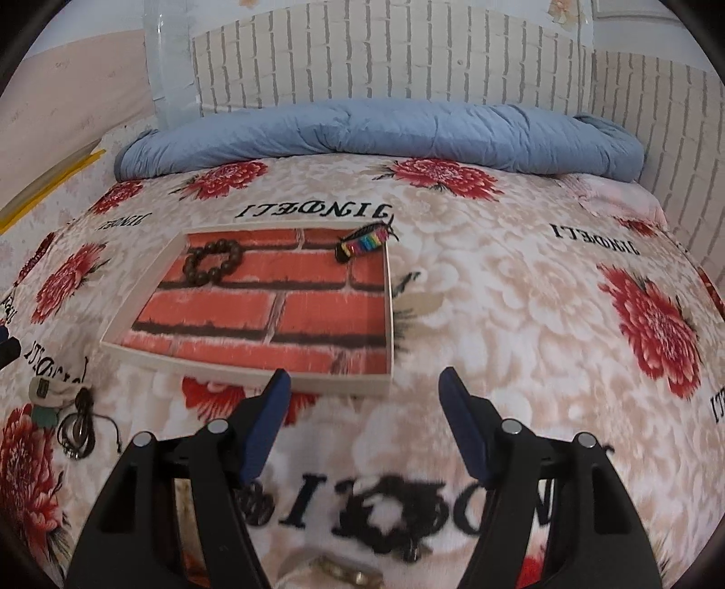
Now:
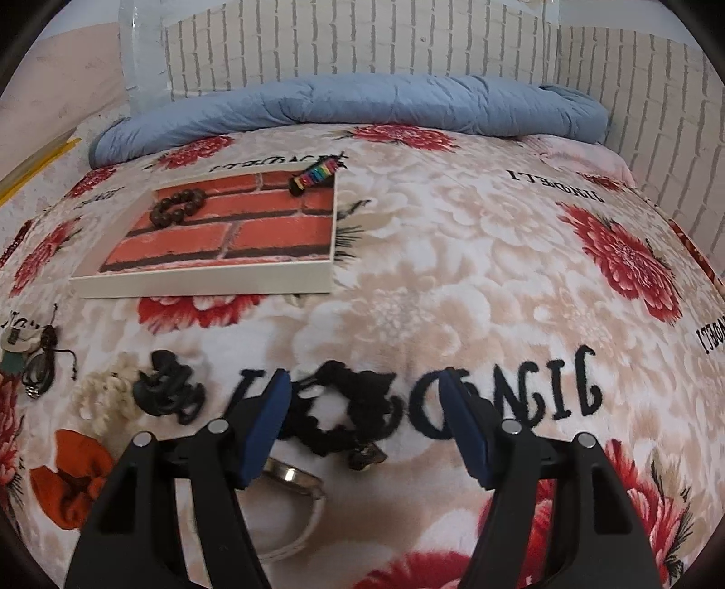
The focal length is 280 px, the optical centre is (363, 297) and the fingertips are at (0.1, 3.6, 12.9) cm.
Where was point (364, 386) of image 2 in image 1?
[417, 492]
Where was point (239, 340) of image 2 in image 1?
[298, 443]
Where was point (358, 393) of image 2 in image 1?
[411, 498]
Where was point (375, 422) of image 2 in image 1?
[424, 522]
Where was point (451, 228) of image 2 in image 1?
[501, 315]
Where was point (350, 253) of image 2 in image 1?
[403, 346]
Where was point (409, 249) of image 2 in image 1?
[462, 346]
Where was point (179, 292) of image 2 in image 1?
[227, 380]
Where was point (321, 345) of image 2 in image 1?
[379, 454]
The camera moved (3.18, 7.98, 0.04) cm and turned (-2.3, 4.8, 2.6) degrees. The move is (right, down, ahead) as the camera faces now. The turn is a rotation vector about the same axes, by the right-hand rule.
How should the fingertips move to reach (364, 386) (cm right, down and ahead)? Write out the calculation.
Same point in image 1: (417, 492)
Lens distortion: too large to triangulate
Estimated depth ~ 17.5 cm
Right of the camera ~ 0.1 cm
Down from the camera ~ 5.8 cm
Offset = (right, down, depth) - fingertips = (0.1, 5.8, 17.5) - (0.1, 3.6, 12.9) = (0.0, 2.2, 4.6) cm
Would closing now pinch that exact spot? no
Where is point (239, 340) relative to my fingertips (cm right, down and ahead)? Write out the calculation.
Same point in image 1: (298, 443)
Lens distortion: too large to triangulate
Estimated depth ~ 19.8 cm
Right of the camera ~ -9.5 cm
Down from the camera ~ 3.4 cm
Offset = (right, down, depth) - fingertips = (-9.5, 3.4, 19.8) - (0.1, 3.6, 12.9) = (-9.6, -0.2, 6.9) cm
Would closing now pinch that exact spot? no
